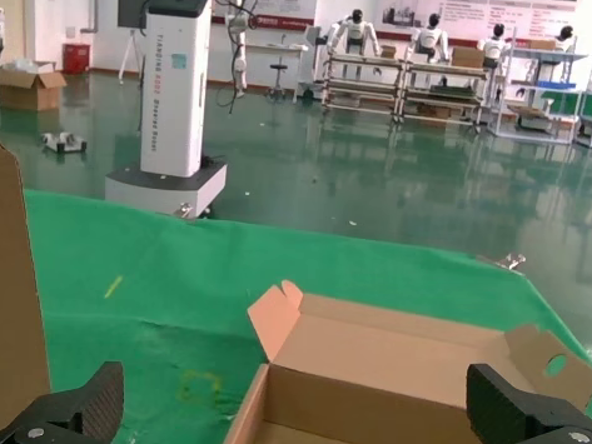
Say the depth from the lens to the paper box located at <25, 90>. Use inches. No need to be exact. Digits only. 186
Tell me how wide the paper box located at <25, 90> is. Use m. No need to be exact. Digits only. 0.35
